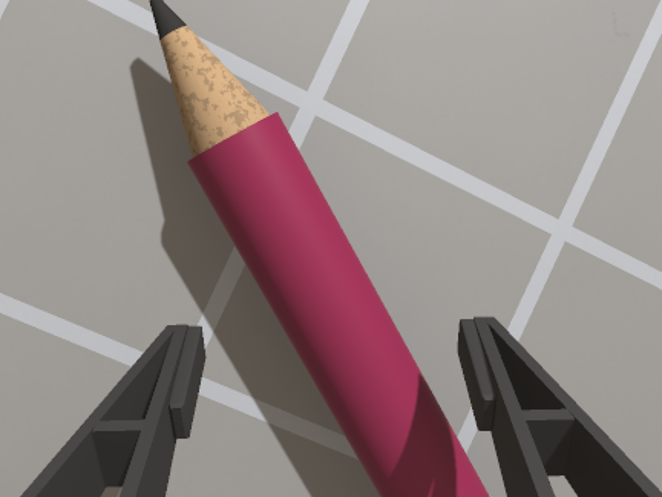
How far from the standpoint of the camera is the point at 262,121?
0.377 feet

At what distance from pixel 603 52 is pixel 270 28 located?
2.57 inches

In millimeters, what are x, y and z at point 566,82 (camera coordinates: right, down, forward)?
(46, -32, 140)

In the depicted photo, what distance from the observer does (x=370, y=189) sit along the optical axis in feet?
0.444

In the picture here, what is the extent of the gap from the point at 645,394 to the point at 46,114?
5.04 inches

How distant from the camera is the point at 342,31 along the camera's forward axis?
13.2cm

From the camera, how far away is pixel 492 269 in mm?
141

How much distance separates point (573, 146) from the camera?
142 millimetres

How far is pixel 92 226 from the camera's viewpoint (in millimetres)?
127

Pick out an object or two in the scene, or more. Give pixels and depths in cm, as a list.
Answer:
- marker (337, 322): 11.9 cm

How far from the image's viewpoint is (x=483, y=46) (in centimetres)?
13.7

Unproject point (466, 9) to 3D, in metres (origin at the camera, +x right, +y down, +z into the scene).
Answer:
(0.026, -0.045, 0.135)

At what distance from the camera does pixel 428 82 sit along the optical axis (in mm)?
135
